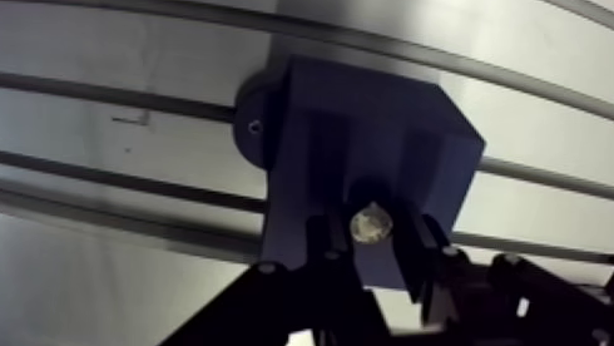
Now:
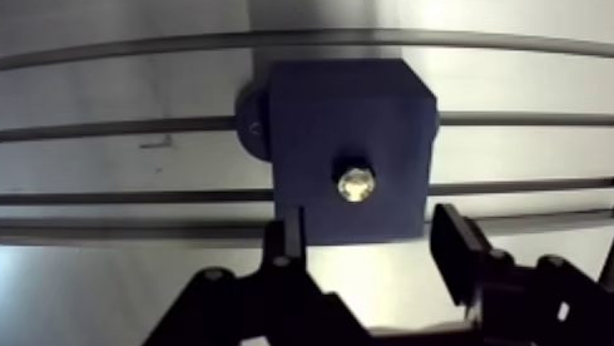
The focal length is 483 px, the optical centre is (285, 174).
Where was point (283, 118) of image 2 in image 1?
[300, 126]
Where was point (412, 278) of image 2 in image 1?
hidden
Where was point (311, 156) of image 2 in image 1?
[322, 177]
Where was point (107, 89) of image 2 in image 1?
[89, 45]
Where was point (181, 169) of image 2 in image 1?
[154, 155]
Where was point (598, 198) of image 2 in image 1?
[592, 273]
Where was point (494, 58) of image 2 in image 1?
[530, 105]
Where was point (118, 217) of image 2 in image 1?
[72, 193]
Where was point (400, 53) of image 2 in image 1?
[437, 78]
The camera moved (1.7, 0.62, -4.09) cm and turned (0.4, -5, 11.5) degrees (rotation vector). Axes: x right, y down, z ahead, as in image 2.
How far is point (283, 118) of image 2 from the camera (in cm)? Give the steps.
Match in image 1: (300, 126)
Lens distortion: small
Without the rotation = (300, 126) rotated by (-0.4, 5, -11.5) degrees = (332, 123)
Shift in x = 332 - 283 = 49 px
Pixels from centre = 332 - 285 = 47 px
Depth = (focal length · move right - pixels from centre · move ahead) / shift = (483 · 1.7 - 47 · (-4.09)) / 49 = (821.1 - (-192.23)) / 49 = 1013.33 / 49 = 20.7 cm
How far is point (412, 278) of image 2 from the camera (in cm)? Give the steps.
Match in image 1: hidden, so can't triangulate
Depth by eye ≈ 32.9 cm
